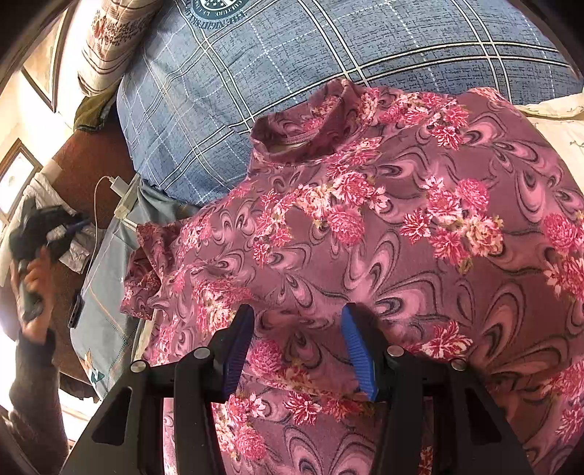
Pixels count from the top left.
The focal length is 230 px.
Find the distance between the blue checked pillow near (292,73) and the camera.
Approx. 21.2 cm
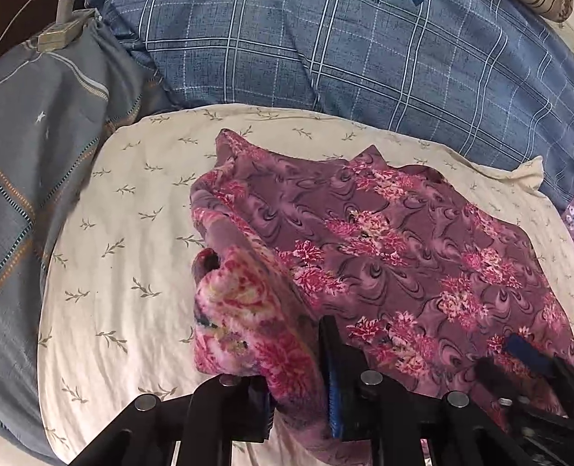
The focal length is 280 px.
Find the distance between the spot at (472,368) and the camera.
Approx. 16.5 cm
